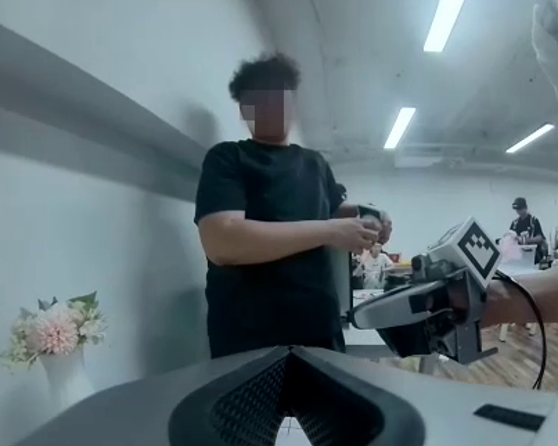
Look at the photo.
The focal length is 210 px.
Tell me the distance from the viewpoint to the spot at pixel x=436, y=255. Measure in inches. I'd estimate 8.3 in.
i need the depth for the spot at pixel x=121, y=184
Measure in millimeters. 542 mm, roughly.
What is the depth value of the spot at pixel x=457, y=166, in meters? I'd say 3.466 m.
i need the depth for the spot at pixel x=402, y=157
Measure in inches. 140.0 in or so.
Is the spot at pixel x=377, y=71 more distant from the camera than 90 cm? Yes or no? Yes
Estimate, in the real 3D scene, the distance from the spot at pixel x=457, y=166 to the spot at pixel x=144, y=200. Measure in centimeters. roughly 516.2 cm
